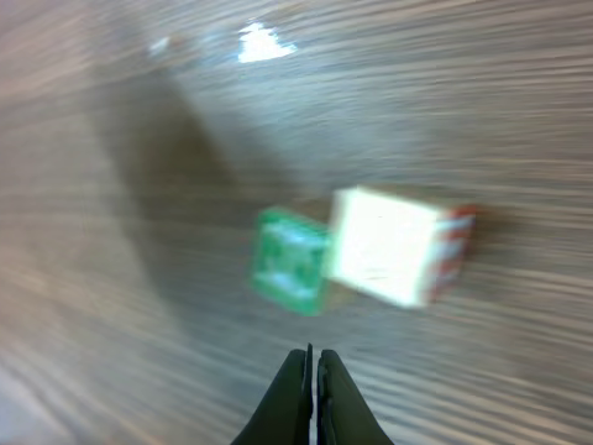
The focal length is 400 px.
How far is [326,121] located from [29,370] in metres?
0.354

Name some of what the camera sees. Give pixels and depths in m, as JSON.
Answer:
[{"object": "pale cube", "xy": [386, 245], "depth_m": 0.112}, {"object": "green cube", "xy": [290, 261], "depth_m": 0.133}]

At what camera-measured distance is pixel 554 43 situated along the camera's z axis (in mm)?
108

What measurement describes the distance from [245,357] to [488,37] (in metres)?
0.165

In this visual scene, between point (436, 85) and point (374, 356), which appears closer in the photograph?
point (436, 85)

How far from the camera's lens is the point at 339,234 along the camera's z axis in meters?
0.121

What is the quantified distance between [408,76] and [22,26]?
0.291 m

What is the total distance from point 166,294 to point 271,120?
0.118 m

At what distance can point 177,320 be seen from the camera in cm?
22.2

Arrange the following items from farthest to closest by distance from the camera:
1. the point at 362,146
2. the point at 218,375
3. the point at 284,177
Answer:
the point at 218,375 → the point at 284,177 → the point at 362,146

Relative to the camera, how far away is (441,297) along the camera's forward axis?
0.135m

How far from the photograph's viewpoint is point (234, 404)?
0.203 metres

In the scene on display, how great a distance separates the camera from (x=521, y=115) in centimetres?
11.4

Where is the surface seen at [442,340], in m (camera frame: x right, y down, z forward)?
(0.051, 0.041, 0.136)

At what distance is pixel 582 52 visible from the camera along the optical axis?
0.342 ft

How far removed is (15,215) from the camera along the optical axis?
33.1cm

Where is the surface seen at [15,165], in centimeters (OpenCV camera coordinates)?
(-21.9, -4.5, 32.0)

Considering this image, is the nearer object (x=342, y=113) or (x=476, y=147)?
(x=476, y=147)
